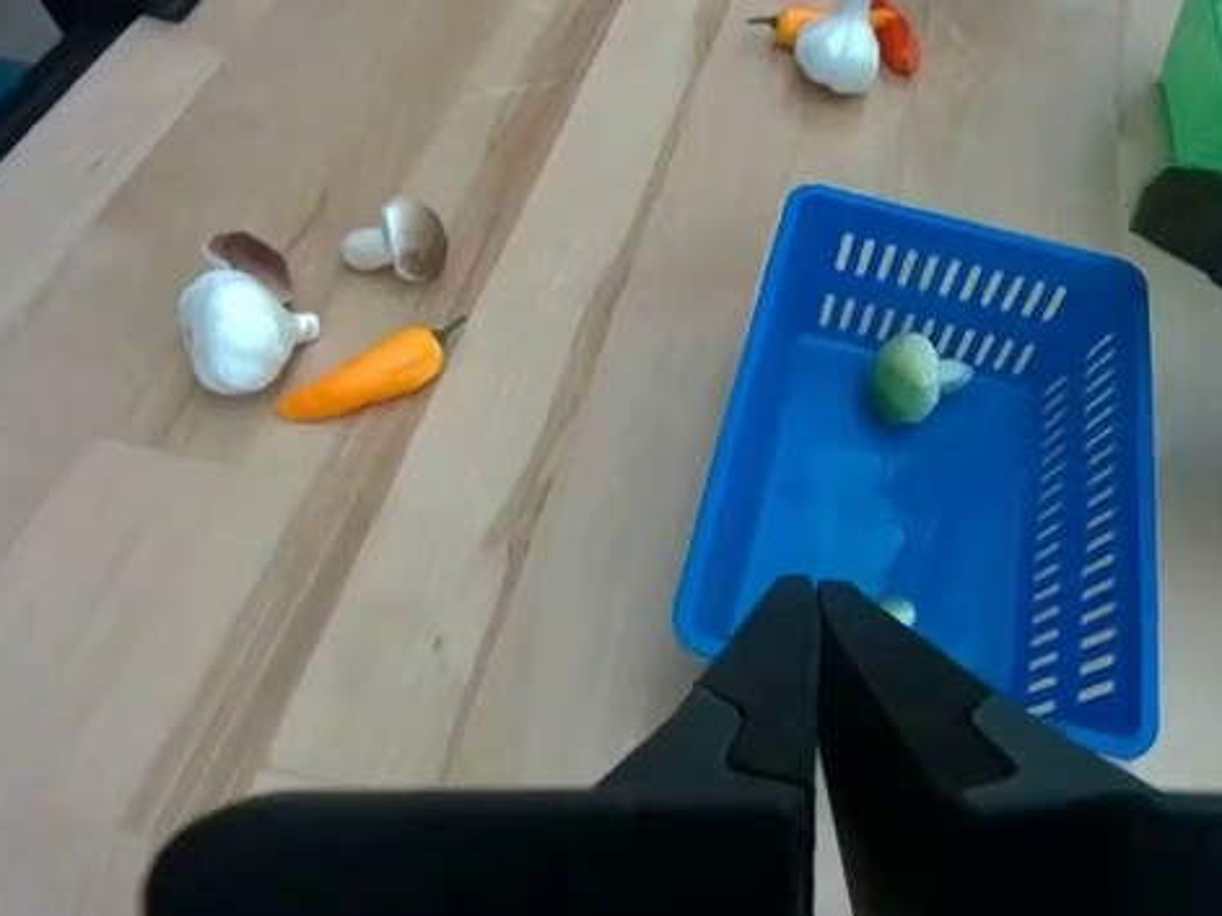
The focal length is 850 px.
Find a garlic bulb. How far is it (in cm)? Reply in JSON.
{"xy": [834, 50], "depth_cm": 35.2}
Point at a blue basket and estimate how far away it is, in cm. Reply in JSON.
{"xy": [974, 515], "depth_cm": 27.4}
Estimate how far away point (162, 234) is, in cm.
29.6
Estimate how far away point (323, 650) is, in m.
0.235
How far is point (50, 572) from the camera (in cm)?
23.7
